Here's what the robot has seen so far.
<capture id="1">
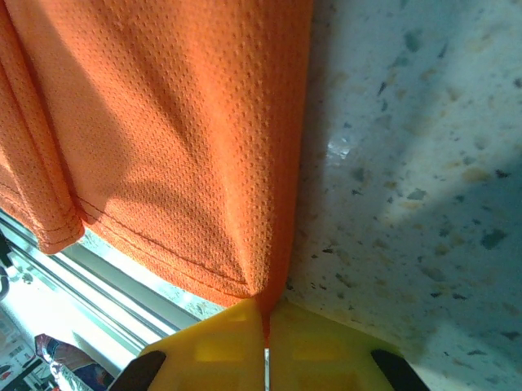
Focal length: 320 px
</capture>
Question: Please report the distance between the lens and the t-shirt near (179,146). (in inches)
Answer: 3.0 inches

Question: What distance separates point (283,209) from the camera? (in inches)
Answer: 2.7 inches

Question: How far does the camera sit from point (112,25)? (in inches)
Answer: 2.6 inches

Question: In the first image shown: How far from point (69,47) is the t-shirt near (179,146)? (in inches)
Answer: 1.5 inches

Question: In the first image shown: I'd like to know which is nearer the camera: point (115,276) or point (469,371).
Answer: point (469,371)

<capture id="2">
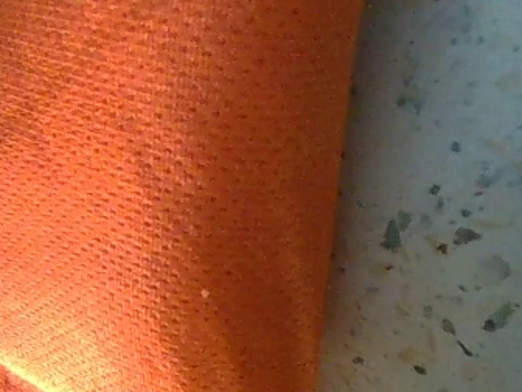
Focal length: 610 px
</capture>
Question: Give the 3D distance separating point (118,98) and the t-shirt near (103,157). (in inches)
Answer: 0.4 inches

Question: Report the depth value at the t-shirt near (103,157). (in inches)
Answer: 3.5 inches

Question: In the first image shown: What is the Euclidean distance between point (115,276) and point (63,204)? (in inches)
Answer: 2.3 inches

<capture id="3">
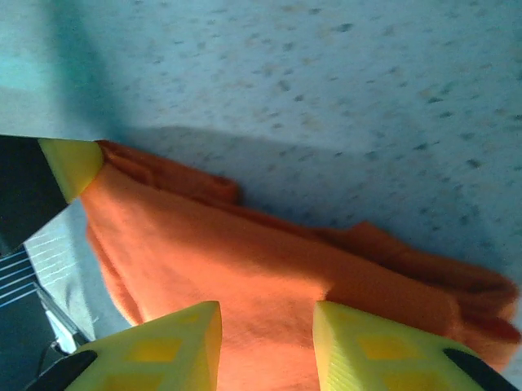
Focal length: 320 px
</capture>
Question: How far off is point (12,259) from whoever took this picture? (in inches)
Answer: 24.9 inches

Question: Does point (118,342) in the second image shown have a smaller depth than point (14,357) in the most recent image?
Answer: yes

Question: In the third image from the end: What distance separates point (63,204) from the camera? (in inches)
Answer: 4.7 inches

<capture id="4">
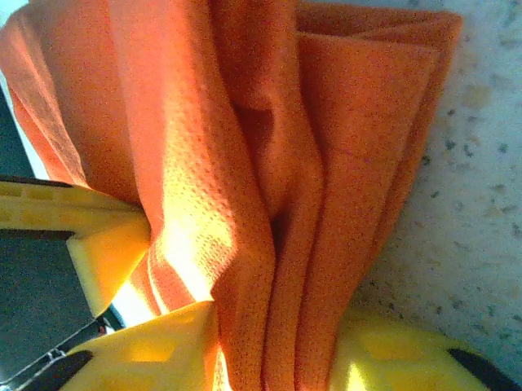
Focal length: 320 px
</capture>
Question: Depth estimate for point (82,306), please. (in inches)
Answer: 4.4 inches

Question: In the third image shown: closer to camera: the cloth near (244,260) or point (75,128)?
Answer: the cloth near (244,260)

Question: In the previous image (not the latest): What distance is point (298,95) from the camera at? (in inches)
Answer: 4.4 inches

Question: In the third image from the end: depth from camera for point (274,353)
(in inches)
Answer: 3.4 inches

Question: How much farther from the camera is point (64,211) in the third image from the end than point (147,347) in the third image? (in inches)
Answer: 1.0 inches

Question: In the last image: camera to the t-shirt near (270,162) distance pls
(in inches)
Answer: 2.7 inches

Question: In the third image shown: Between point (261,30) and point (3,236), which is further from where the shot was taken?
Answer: point (3,236)

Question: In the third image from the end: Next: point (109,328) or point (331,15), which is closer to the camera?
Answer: point (331,15)

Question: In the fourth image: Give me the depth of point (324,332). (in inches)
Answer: 3.0 inches

